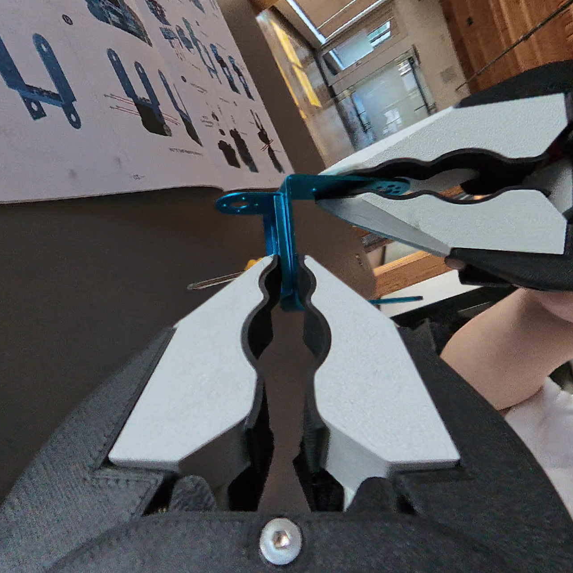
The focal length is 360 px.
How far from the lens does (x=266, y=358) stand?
0.255 meters

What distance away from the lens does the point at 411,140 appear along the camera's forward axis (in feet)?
0.500

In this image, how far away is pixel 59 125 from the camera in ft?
0.554

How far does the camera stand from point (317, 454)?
0.076 m

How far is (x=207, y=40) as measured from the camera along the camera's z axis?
38.1cm

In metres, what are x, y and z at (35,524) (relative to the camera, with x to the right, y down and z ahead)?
(-0.039, 0.037, 0.056)

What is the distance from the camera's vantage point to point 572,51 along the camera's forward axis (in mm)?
4394

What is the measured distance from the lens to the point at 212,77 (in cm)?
35.4

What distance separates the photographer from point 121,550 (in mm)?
49

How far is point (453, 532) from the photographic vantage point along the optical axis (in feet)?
0.164
